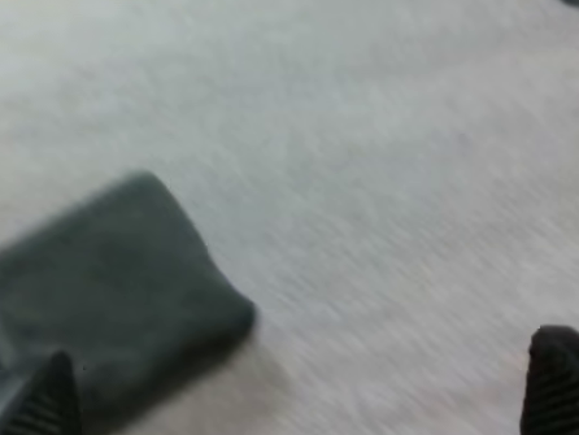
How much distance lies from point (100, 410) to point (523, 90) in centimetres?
37.3

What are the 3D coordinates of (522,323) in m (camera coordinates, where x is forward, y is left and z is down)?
(0.454, -0.131, 0.060)

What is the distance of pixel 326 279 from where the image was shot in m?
0.486

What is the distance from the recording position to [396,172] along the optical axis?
54.1 centimetres

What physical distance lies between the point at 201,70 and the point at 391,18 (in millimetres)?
164

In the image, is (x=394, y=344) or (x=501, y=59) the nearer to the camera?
(x=394, y=344)

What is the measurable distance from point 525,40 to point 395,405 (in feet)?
1.093

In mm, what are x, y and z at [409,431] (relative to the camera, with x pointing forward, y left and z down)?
(417, -62, 111)

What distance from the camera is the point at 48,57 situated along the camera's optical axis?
66.3 centimetres

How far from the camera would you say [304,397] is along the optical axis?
43.5cm

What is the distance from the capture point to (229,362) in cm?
45.2

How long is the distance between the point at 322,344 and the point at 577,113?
0.258 metres

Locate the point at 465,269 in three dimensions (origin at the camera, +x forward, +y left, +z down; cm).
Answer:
(48.3, -10.6, 3.1)

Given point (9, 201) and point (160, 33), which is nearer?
point (9, 201)

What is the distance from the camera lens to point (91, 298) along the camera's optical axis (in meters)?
0.466

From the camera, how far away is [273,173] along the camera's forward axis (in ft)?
1.806

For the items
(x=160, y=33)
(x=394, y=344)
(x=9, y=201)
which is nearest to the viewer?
(x=394, y=344)

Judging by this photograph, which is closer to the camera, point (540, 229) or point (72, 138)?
point (540, 229)

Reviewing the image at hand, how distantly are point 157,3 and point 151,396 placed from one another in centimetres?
39.8

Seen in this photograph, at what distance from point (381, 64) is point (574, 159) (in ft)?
0.546

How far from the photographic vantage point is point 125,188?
1.701 ft

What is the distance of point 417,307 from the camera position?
46.8 cm

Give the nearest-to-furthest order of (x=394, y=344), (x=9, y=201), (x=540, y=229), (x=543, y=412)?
(x=543, y=412), (x=394, y=344), (x=540, y=229), (x=9, y=201)
